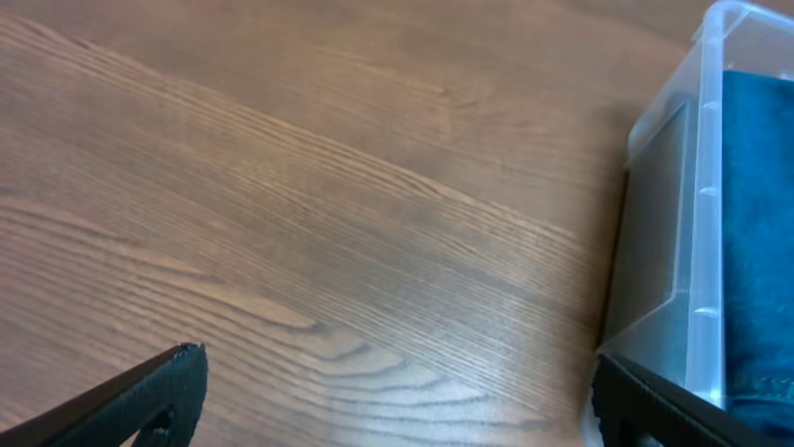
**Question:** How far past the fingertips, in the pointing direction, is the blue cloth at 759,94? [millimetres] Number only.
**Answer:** 250

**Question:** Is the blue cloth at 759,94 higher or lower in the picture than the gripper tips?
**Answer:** higher

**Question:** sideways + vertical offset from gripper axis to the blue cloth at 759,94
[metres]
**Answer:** right: 0.278, then up: 0.027

